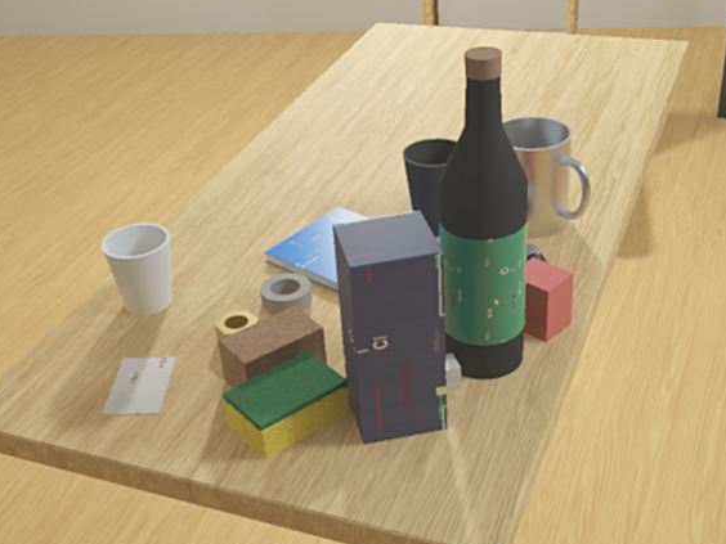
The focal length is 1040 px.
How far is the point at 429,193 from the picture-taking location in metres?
1.15

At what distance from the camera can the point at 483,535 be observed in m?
0.80

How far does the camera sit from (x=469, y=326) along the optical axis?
0.94m

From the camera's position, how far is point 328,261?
44.68 inches

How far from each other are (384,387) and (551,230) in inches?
15.22

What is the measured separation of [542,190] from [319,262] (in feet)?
0.83

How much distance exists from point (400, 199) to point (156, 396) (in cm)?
43.5

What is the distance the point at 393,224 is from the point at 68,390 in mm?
369

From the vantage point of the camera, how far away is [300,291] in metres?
1.08

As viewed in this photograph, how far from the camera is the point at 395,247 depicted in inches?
32.34

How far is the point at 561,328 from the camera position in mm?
1020

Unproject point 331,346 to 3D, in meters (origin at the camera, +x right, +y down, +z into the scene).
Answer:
(-0.031, 0.074, 1.023)

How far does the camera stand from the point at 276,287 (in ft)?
3.60

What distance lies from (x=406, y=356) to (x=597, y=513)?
4.033 ft

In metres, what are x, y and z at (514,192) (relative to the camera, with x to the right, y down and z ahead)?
(0.125, -0.066, 0.871)

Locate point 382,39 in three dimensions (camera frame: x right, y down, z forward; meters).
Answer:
(0.033, -0.390, 1.751)

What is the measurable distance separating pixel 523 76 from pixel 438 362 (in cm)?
81.5

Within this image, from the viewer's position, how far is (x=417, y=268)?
81.4 centimetres
